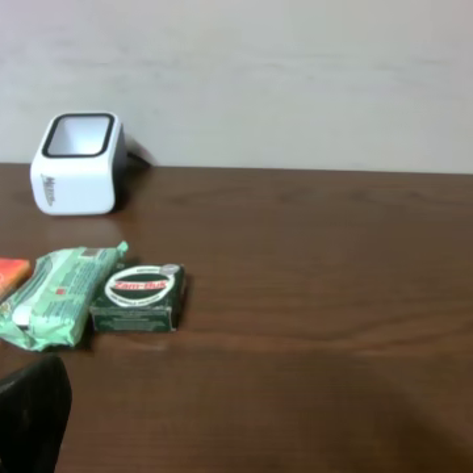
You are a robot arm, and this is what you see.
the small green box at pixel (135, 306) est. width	6.4 cm.
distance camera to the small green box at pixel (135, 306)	32.2 cm.
